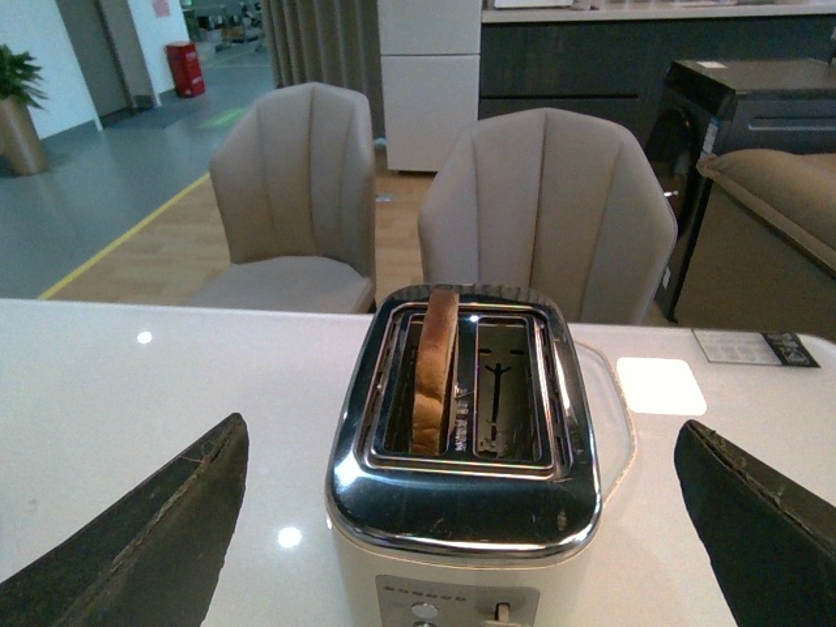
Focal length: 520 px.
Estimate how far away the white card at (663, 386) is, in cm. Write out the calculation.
Real size ≈ 9.2 cm
Edge pixels: (621, 385), (699, 388)
Size in the image = √((699 - 621)² + (388 - 385)²) = 78 px
Distance = focal length · real size / size in the image = 520 · 9.2 / 78 = 61.3 cm
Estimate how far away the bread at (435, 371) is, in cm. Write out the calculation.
Real size ≈ 2.1 cm
Edge pixels: (416, 369), (450, 373)
Size in the image = √((450 - 416)² + (373 - 369)²) = 34 px
Distance = focal length · real size / size in the image = 520 · 2.1 / 34 = 32.1 cm
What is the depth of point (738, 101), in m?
1.56
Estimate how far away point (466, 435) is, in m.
0.30
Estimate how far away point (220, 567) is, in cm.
8.9
